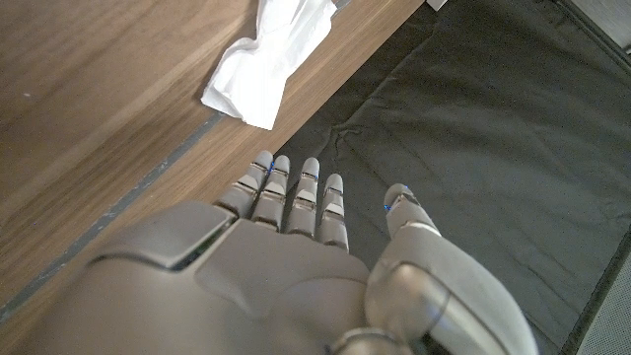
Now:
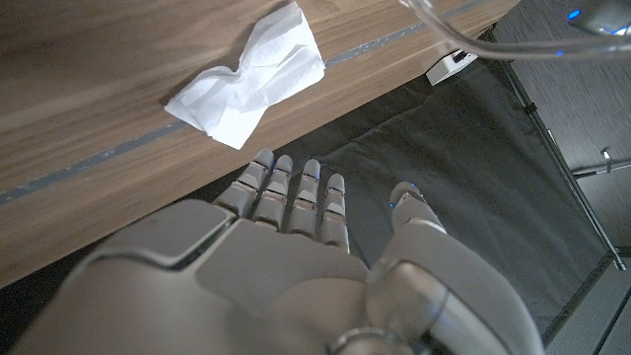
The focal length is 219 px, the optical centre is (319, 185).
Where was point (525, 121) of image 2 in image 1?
[554, 10]
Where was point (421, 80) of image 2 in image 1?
[423, 9]
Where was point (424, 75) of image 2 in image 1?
[425, 3]
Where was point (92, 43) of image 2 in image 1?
[133, 42]
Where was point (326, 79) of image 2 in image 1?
[333, 32]
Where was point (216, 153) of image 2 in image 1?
[249, 144]
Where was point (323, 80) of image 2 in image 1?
[331, 34]
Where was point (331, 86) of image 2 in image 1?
[338, 40]
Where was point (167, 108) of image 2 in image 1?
[203, 101]
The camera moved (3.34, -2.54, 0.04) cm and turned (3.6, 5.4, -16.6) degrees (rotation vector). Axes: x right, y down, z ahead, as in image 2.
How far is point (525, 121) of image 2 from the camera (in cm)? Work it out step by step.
Same point in image 1: (554, 10)
Lens distortion: small, but non-square pixels can throw off triangulation
Depth ≈ 73.1 cm
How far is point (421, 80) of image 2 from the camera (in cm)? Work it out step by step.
Same point in image 1: (423, 9)
Lens distortion: small, but non-square pixels can throw off triangulation
Depth ≈ 67.1 cm
